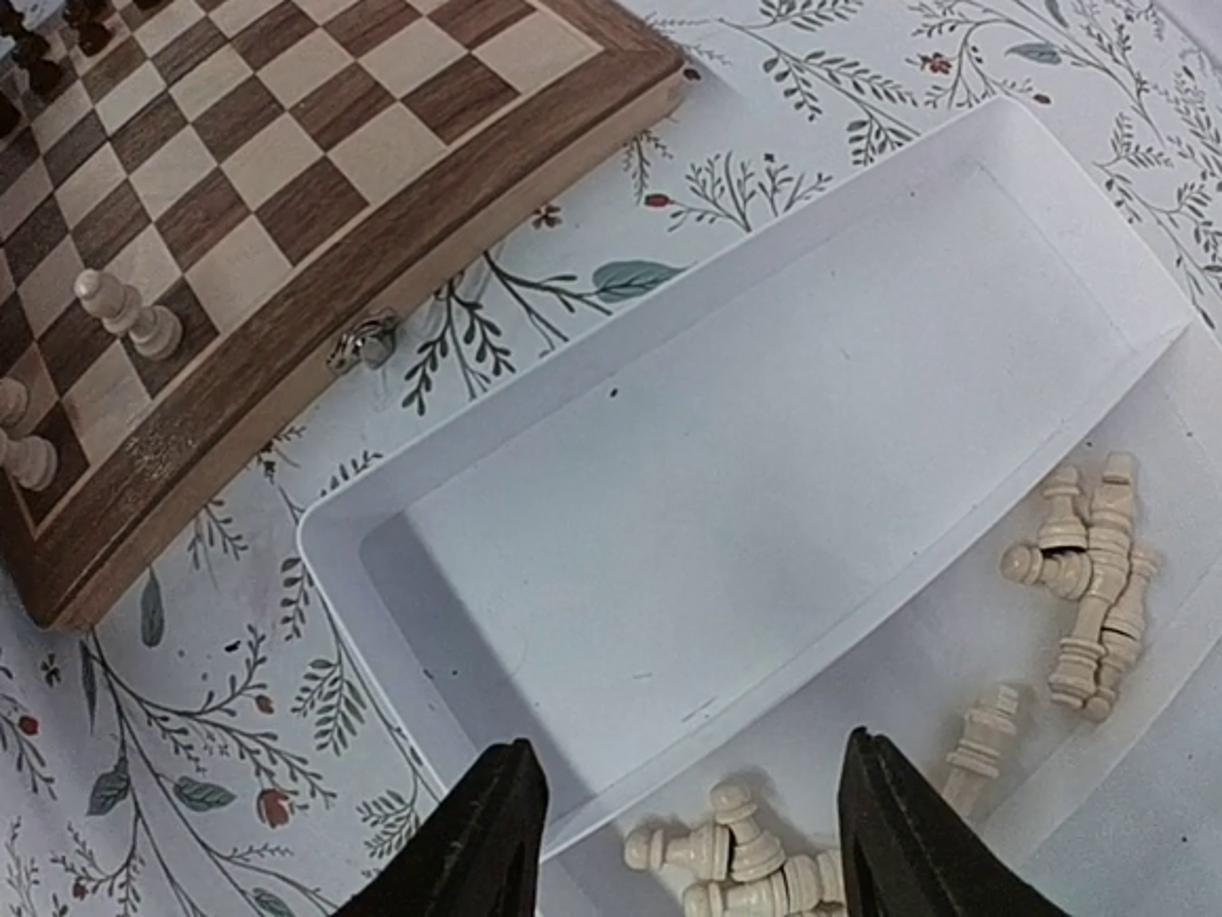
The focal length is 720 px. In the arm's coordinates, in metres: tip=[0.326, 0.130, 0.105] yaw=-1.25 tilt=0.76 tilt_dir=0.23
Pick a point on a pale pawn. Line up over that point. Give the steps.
Pale pawn: at (700, 852)
Going straight down, the gripper lands at: (659, 706)
Error right in the image: about 0.010 m
Error up in the image: about -0.040 m
Image right, in the arm's axes = (cos(yaw), sin(yaw)) = (cos(-1.25), sin(-1.25)) = (0.315, -0.949)
Image up, in the arm's axes = (-sin(yaw), cos(yaw)) = (0.949, 0.315)
Move = error right * image right + error up * image up = 0.010 * (0.315, -0.949) + (-0.040) * (0.949, 0.315) = (-0.035, -0.022) m
New position = tip + move = (0.326, 0.130) + (-0.035, -0.022) = (0.291, 0.108) m
Distance to move = sqrt((-0.035)^2 + (-0.022)^2) = 0.041 m
Lined up before the move (within 0.02 m)? 0.041 >= 0.02, so no
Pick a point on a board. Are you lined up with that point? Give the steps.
Board: at (344, 106)
Going straight down, the gripper lands at: (659, 706)
Error right in the image: about -0.106 m
Error up in the image: about 0.186 m
Image right, in the arm's axes = (cos(yaw), sin(yaw)) = (cos(-1.25), sin(-1.25)) = (0.315, -0.949)
Image up, in the arm's axes = (-sin(yaw), cos(yaw)) = (0.949, 0.315)
Move = error right * image right + error up * image up = -0.106 * (0.315, -0.949) + 0.186 * (0.949, 0.315) = (0.143, 0.159) m
New position = tip + move = (0.326, 0.130) + (0.143, 0.159) = (0.469, 0.289) m
Distance to move = sqrt(0.143^2 + 0.159^2) = 0.214 m
Lined up (within 0.02 m)? 0.214 >= 0.02, so no
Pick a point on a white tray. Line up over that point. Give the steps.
White tray: at (647, 538)
Going straight down, the gripper lands at: (659, 706)
Error right in the image: about -0.002 m
Error up in the image: about 0.047 m
Image right, in the arm's axes = (cos(yaw), sin(yaw)) = (cos(-1.25), sin(-1.25)) = (0.315, -0.949)
Image up, in the arm's axes = (-sin(yaw), cos(yaw)) = (0.949, 0.315)
Move = error right * image right + error up * image up = -0.002 * (0.315, -0.949) + 0.047 * (0.949, 0.315) = (0.044, 0.017) m
New position = tip + move = (0.326, 0.130) + (0.044, 0.017) = (0.370, 0.147) m
Distance to move = sqrt(0.044^2 + 0.017^2) = 0.047 m
Lined up before the move (within 0.02 m)? 0.047 >= 0.02, so no
